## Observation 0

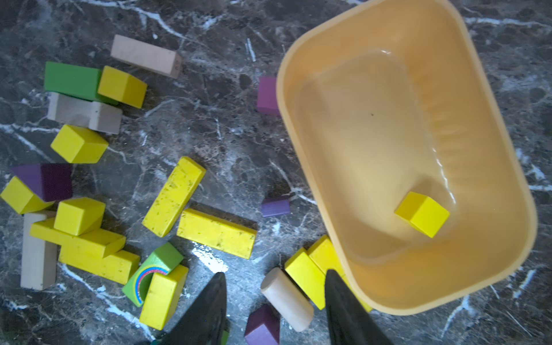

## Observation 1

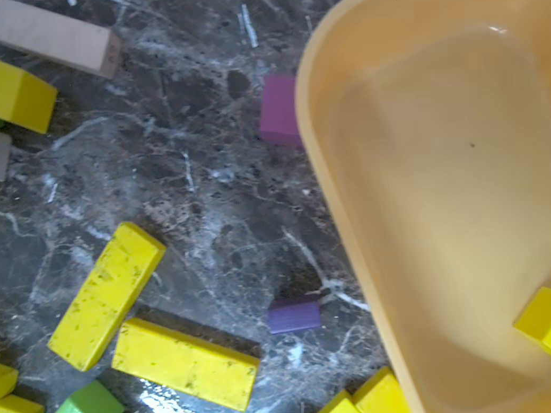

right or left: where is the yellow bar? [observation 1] left
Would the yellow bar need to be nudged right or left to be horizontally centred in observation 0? right
